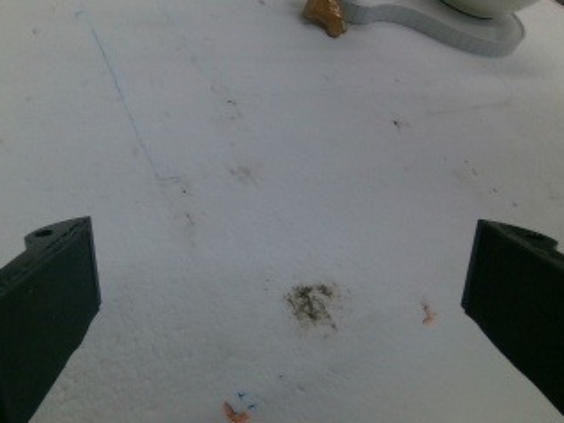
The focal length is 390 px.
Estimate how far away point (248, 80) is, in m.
0.246
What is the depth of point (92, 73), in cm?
21.2
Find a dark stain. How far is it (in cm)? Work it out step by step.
Position in the image: (310, 301)
Opposite edges: (288, 304), (331, 306)
Apparent size = sqrt((331 - 288)^2 + (306 - 304)^2) = 43 px
Physical size ≈ 1.9 cm
Distance = focal length * physical size / apparent size = 390 * 1.9 / 43 = 17.2 cm
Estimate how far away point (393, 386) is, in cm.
14.8
